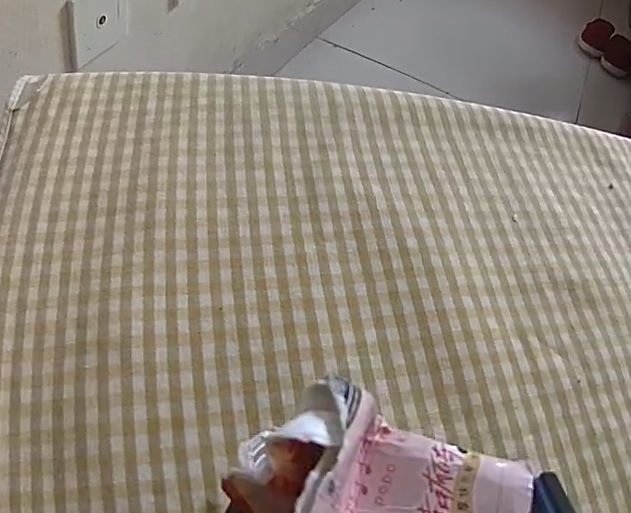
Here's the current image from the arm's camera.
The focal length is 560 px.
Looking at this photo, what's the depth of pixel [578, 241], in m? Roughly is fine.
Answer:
0.30 meters
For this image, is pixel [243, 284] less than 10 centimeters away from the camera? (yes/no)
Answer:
no
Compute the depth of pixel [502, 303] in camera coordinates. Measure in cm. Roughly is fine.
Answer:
27 centimeters
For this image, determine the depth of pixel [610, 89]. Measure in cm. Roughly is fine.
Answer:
130 centimeters
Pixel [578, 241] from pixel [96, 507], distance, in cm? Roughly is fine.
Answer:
28 centimeters
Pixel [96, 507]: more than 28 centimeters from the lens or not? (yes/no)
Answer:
no
